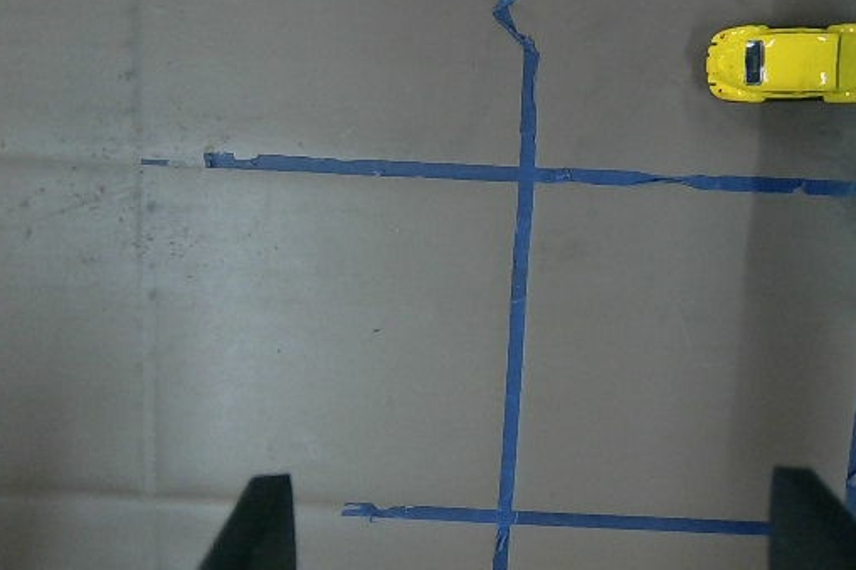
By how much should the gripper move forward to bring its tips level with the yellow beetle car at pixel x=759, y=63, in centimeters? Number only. 31.6
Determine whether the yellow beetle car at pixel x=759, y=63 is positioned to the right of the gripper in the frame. yes
